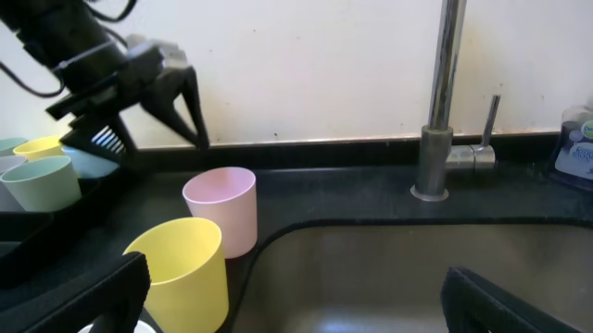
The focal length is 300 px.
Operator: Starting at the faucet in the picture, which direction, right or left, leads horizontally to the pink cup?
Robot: Left
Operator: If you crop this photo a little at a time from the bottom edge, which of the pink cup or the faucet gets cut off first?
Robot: The pink cup
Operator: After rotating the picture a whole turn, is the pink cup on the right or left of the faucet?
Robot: Left
